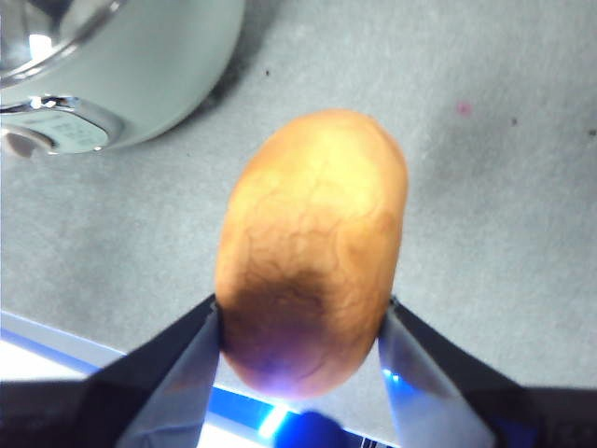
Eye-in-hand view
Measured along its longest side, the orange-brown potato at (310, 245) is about 82 mm.
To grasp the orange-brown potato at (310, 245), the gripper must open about 49 mm.
